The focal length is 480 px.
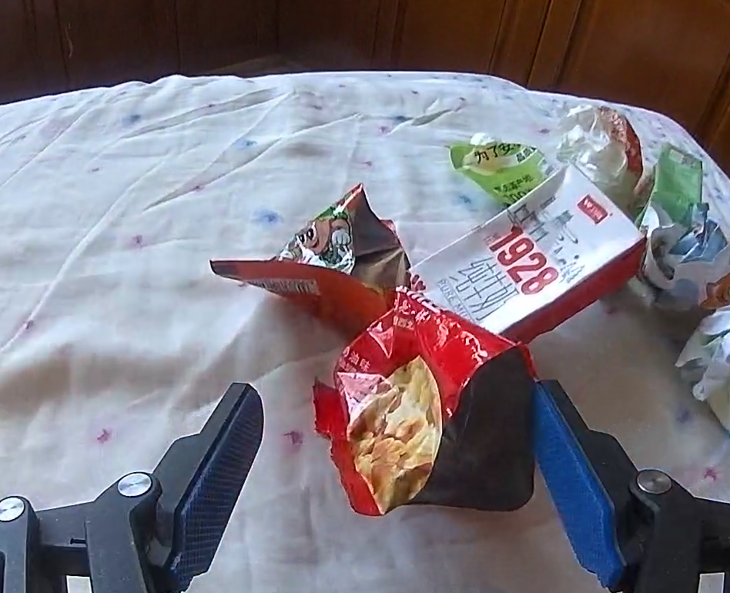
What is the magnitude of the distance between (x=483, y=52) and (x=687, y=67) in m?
0.458

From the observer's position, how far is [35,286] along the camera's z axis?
0.215 metres

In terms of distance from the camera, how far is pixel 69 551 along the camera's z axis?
63mm

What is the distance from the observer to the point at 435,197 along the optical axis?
0.292 m

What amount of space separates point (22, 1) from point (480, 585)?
1355 mm

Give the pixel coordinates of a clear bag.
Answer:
[605,148]

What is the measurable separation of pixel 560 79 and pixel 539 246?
81.1cm

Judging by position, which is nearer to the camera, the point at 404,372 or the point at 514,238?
the point at 404,372

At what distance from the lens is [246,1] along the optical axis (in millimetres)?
1172

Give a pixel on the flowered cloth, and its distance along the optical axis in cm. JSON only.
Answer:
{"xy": [82, 217], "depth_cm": 25.3}

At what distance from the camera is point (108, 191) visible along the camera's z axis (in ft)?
0.890

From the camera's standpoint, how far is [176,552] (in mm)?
66

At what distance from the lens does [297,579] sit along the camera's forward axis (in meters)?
0.146

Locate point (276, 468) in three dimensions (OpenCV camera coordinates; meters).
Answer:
(-0.034, 0.066, 0.173)

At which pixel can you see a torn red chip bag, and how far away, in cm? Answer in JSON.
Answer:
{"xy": [424, 425], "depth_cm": 12.7}

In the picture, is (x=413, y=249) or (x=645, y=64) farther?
(x=645, y=64)

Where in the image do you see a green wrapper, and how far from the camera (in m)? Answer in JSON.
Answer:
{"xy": [501, 171], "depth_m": 0.292}

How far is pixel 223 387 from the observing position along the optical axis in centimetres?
19.3

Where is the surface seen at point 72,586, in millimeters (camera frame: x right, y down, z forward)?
(-108, 109, 129)

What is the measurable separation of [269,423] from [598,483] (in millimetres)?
137

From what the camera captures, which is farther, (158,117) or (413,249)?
(158,117)
